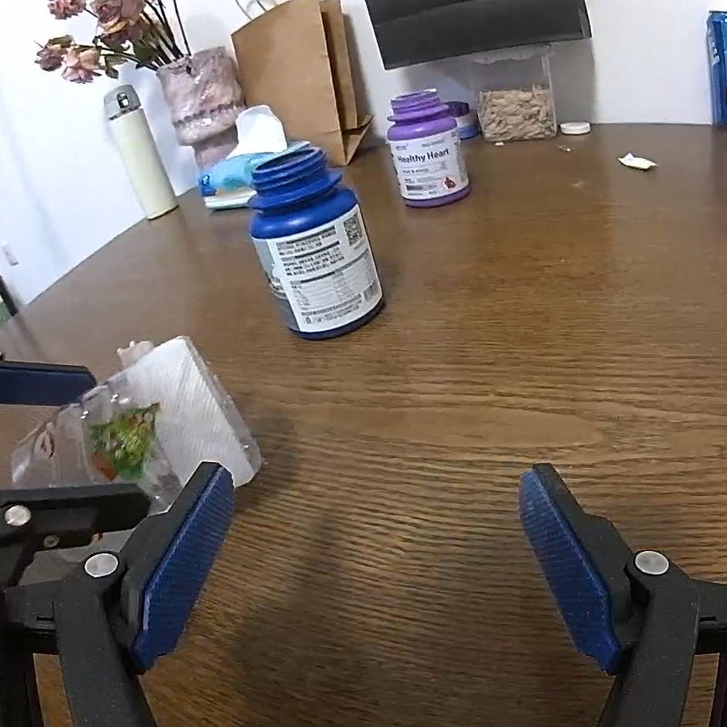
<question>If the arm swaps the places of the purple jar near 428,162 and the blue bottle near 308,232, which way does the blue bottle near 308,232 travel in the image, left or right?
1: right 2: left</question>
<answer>1</answer>
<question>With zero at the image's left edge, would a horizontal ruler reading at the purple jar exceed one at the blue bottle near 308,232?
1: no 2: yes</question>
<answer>2</answer>
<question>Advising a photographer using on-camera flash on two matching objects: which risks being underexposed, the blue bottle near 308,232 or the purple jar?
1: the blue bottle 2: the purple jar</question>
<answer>2</answer>
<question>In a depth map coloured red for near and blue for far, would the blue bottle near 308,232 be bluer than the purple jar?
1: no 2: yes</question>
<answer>1</answer>
